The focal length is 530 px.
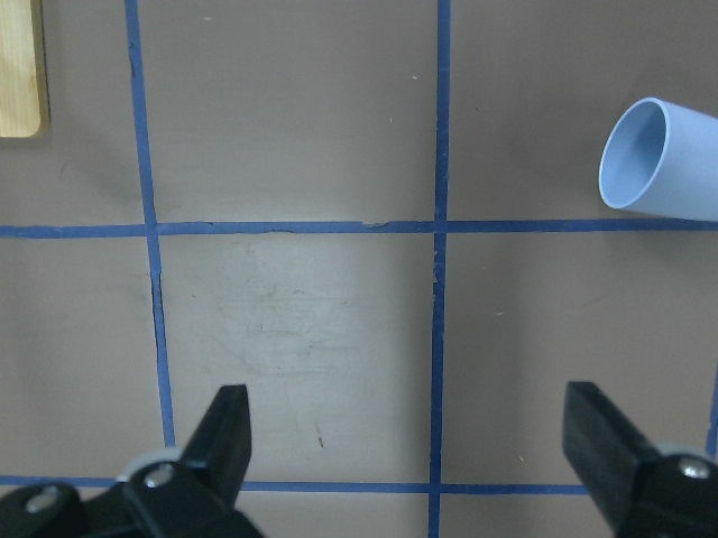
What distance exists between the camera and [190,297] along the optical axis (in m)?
0.446

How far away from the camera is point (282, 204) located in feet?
1.403

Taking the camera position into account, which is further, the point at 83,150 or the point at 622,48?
the point at 83,150

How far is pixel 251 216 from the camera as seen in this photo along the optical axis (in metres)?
0.430

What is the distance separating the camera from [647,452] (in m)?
0.108

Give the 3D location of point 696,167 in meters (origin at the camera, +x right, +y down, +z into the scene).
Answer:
(0.212, -0.065, 0.338)

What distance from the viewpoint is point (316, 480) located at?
0.476 meters

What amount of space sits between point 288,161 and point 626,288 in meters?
0.295

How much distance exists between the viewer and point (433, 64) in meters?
0.402

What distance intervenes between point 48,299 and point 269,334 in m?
0.193

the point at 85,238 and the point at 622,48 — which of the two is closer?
the point at 622,48

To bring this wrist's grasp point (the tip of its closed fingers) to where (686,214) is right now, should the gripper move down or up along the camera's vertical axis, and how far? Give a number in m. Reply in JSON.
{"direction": "up", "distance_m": 0.074}

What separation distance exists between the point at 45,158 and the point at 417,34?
315 mm

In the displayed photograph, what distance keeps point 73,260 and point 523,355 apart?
0.390 m

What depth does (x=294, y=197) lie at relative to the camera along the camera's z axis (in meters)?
0.426

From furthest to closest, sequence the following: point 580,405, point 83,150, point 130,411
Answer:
point 130,411
point 83,150
point 580,405

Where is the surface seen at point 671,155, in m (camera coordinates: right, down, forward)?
(0.193, -0.071, 0.333)

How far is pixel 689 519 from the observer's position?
0.082m

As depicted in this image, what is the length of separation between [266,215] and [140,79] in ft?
0.472

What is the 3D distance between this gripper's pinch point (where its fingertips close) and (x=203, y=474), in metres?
0.068

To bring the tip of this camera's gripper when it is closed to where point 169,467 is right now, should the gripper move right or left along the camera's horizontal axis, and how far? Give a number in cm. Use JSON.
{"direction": "left", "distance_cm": 5.0}

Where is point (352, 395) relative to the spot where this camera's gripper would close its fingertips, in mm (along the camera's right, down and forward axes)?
(-25, 73, 299)

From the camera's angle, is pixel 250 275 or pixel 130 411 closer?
pixel 250 275

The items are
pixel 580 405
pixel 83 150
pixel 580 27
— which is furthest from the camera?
pixel 83 150

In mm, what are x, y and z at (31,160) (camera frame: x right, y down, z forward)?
(-275, -87, 428)

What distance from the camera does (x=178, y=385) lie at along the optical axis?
462mm

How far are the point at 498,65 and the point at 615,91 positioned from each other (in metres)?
0.092
